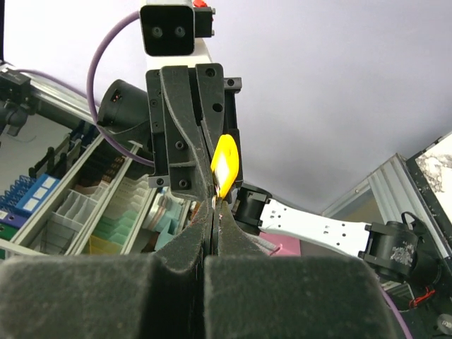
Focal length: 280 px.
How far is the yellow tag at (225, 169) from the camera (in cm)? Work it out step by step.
Real size ≈ 3.2 cm
Edges: (225, 135), (225, 196)
Apparent size = 196 - 135 = 61 px
Depth = focal length · real size / apparent size = 280 · 3.2 / 61 = 14.7 cm
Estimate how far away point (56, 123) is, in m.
2.803
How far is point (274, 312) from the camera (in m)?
0.030
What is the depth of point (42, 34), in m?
0.592
